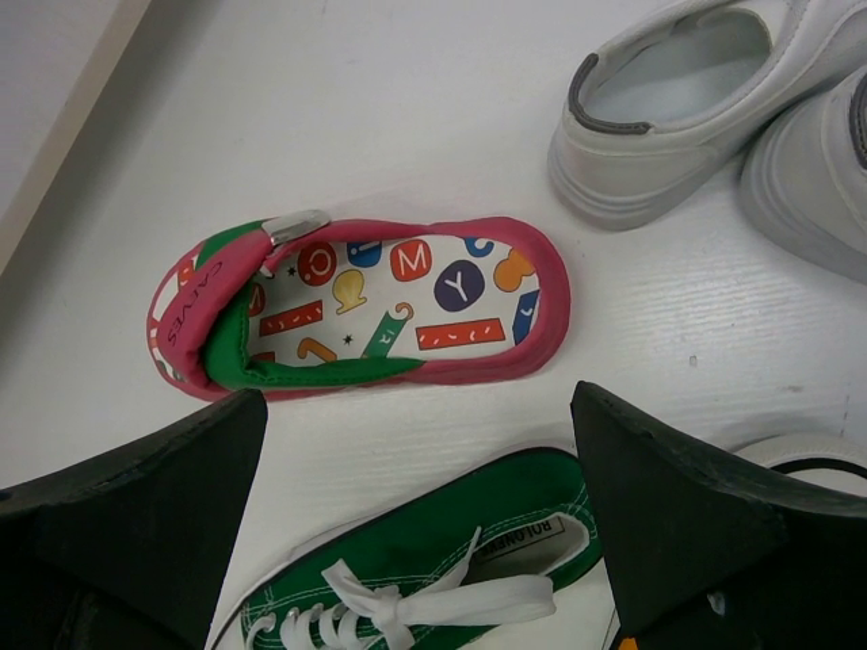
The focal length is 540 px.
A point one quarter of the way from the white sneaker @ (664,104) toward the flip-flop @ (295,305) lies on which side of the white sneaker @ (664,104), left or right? left
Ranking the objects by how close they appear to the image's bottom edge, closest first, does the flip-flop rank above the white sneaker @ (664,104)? yes
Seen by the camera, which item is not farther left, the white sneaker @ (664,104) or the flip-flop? the white sneaker
